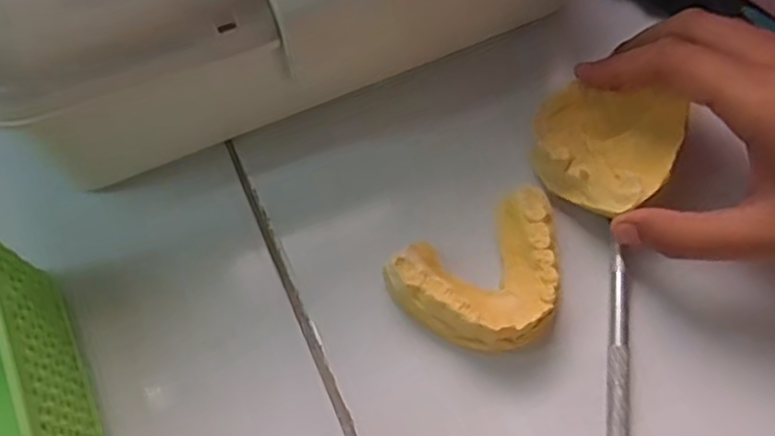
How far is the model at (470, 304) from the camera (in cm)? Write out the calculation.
Opposite edges: (391, 296), (553, 213)
Actual size: about 7.0 cm
Size in pixels = sqrt((553 - 391)^2 + (296 - 213)^2) = 182 px
Focal length: about 650 px
Distance = focal length * actual size / size in pixels = 650 * 7.0 / 182 = 25.0 cm
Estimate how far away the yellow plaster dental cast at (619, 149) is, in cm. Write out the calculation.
Opposite edges: (531, 148), (680, 148)
Actual size: about 6.1 cm
Size in pixels = 680 - 531 = 149 px
Distance = focal length * actual size / size in pixels = 650 * 6.1 / 149 = 26.6 cm
